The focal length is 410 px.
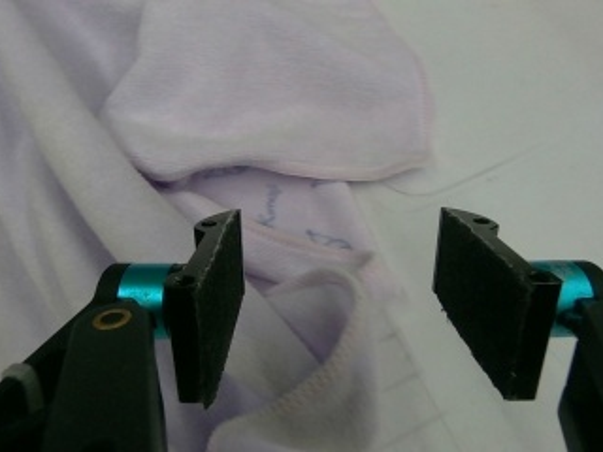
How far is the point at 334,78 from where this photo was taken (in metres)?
0.245

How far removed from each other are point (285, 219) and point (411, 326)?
0.083 meters

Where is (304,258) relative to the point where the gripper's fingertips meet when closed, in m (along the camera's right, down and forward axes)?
(-0.006, 0.010, 0.091)

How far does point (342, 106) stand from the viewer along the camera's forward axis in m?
0.242

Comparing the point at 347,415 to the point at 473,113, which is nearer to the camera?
the point at 347,415

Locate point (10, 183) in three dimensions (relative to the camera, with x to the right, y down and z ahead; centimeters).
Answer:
(-14.6, -2.1, 20.3)

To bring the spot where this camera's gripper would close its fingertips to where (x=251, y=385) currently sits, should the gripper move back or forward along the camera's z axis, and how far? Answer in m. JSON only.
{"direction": "forward", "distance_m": 0.062}

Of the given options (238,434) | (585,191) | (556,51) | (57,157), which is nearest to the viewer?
(238,434)

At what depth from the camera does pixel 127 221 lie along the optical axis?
0.618ft

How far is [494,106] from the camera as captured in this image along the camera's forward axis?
0.242 m

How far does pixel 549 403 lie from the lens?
0.583 feet

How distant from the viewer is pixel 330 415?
169mm

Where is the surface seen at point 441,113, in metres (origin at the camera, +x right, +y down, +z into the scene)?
(0.083, -0.066, 0.242)

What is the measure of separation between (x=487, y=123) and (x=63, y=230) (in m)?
0.235

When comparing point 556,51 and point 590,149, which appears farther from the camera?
point 556,51

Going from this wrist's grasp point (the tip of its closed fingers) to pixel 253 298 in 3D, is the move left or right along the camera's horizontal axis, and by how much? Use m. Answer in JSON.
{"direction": "left", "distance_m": 0.030}

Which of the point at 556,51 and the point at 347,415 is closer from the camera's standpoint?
the point at 347,415

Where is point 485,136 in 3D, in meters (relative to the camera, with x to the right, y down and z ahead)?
(0.105, -0.051, 0.234)

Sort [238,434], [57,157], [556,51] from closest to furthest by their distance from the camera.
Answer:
[238,434], [57,157], [556,51]

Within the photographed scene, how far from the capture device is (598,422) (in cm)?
6.1

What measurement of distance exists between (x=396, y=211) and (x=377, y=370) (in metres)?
0.081

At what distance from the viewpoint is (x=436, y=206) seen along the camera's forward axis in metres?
0.218

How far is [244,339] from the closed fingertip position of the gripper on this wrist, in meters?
0.088

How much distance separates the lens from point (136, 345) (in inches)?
2.37

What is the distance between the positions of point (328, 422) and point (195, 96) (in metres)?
0.169

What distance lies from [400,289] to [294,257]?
54mm

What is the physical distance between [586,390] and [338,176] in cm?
16.9
